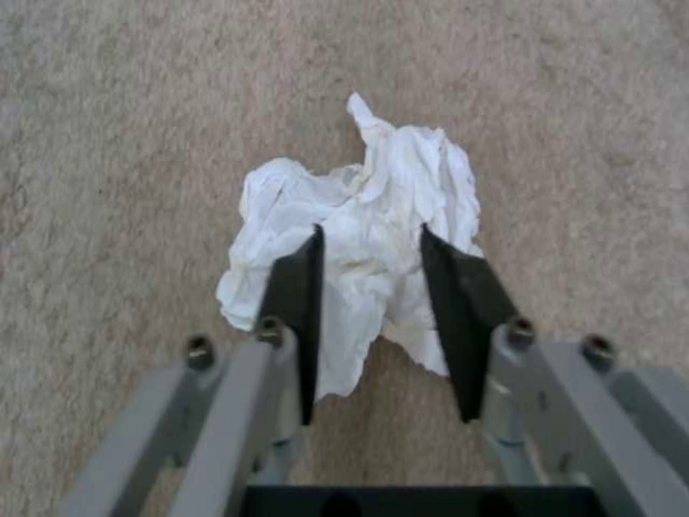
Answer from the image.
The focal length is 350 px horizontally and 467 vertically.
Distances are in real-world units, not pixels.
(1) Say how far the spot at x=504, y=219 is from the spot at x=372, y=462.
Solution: 3.9 inches.
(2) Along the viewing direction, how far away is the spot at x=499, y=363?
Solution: 3.1 inches.
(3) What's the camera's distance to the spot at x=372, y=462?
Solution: 5.4 inches.
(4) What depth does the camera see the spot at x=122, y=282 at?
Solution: 6.5 inches.
